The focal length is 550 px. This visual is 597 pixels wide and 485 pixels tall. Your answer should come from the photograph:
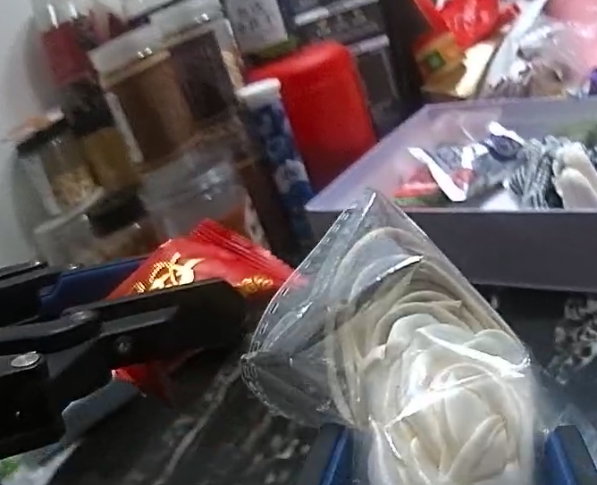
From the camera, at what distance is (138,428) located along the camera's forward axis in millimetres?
355

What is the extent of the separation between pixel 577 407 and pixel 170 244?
0.662ft

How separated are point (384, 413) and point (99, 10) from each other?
0.540 m

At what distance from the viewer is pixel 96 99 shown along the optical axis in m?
0.502

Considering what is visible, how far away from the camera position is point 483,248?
0.335m

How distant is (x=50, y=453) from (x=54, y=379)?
1.033ft

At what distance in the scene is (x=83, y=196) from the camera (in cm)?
50.6

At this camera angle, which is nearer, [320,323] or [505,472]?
[505,472]

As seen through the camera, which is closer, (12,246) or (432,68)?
(12,246)

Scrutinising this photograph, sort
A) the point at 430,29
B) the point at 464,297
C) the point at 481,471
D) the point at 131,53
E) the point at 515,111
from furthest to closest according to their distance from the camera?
the point at 430,29
the point at 515,111
the point at 131,53
the point at 464,297
the point at 481,471

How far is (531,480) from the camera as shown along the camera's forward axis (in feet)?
0.311

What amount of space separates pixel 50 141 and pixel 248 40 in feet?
0.668

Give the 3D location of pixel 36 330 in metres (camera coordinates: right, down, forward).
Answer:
(-0.066, 0.019, 0.124)

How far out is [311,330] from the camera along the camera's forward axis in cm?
12.8

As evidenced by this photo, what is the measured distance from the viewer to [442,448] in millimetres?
97

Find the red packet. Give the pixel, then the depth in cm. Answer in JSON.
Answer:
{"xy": [192, 265], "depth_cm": 17.0}

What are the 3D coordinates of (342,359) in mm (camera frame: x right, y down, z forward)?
(10, 26, 121)

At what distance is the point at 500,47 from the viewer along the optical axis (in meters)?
0.552
